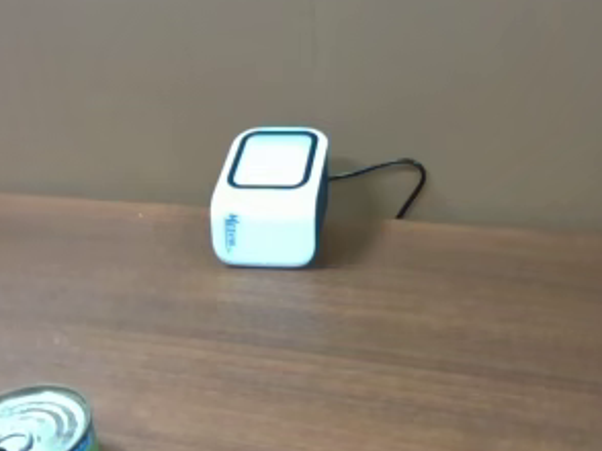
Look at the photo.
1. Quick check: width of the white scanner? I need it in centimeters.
9.4 cm.
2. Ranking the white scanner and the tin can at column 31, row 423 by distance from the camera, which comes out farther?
The white scanner.
